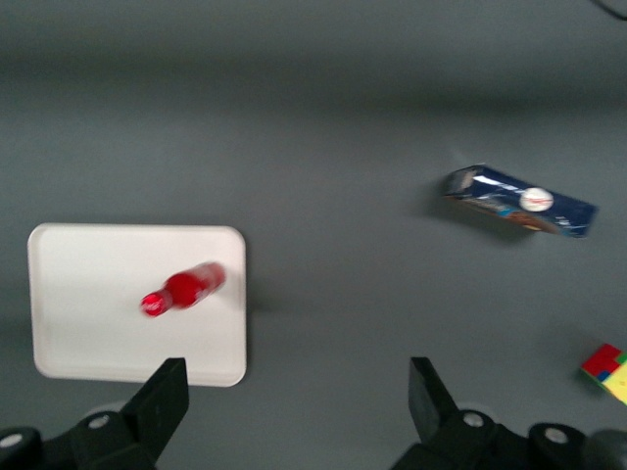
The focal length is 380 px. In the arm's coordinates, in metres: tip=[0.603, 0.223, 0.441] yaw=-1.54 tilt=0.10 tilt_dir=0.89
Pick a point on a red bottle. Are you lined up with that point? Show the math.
Red bottle: pixel (183, 288)
Where the gripper would land: (336, 250)
Offset right in the image ≈ -0.195 m
Offset up in the image ≈ -0.033 m
Image right, in the arm's axes = (cos(yaw), sin(yaw)) = (cos(-1.54), sin(-1.54)) = (0.031, -1.000)
Image up, in the arm's axes = (-sin(yaw), cos(yaw)) = (1.000, 0.031)
Move = offset right * image right + offset up * image up = -0.195 * (0.031, -1.000) + (-0.033) * (1.000, 0.031) = (-0.039, 0.194) m
Goal = tip + move = (0.603, 0.223) + (-0.039, 0.194) = (0.564, 0.417) m
Distance to move = sqrt((-0.039)^2 + 0.194^2) = 0.198 m
Lined up (within 0.02 m)? 0.198 >= 0.02, so no
